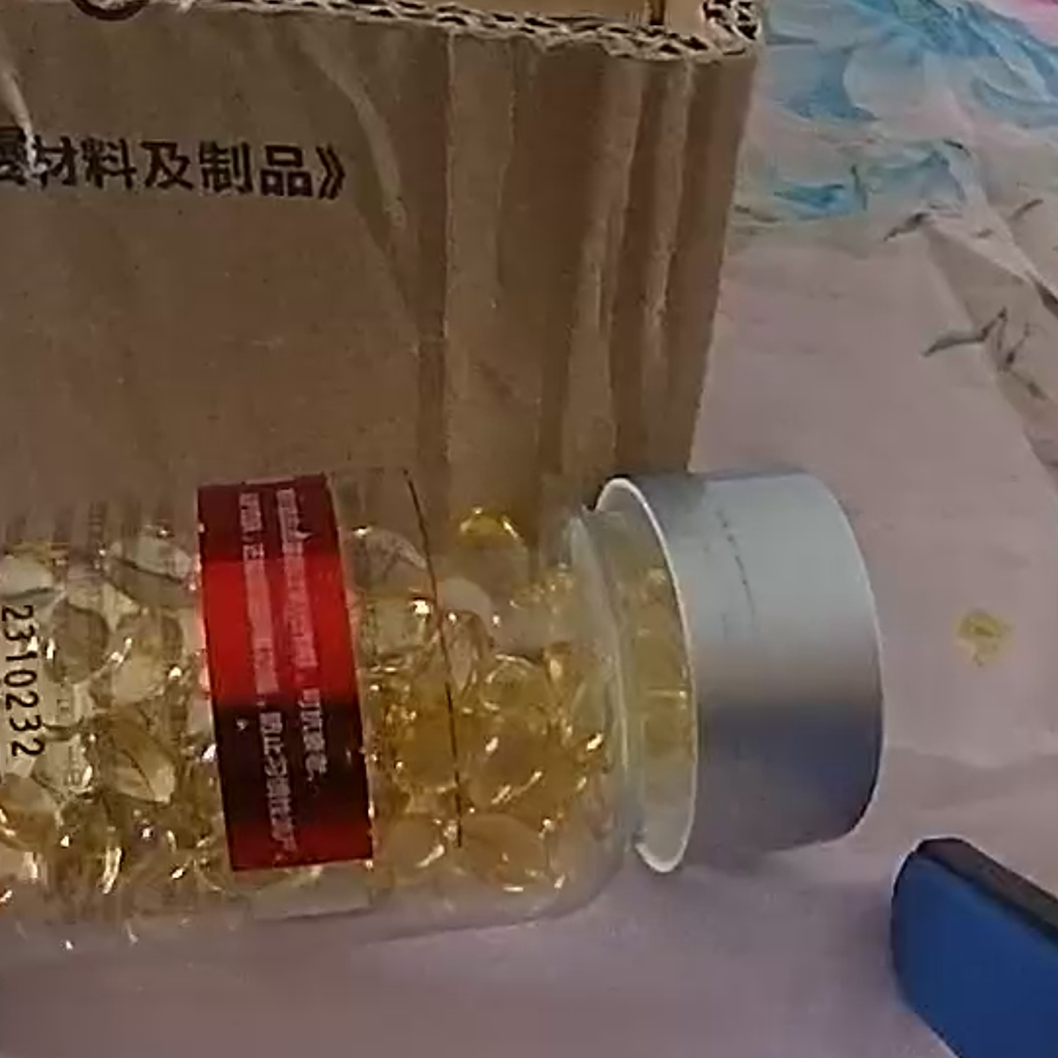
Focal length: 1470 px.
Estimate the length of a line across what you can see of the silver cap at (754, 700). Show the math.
True size ~ 3.5 cm
Edges: (725, 474), (774, 849)
Apparent size = sqrt((774 - 725)**2 + (849 - 474)**2) = 378 px
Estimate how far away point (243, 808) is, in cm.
12.0
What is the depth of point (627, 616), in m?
0.125
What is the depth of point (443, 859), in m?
0.126
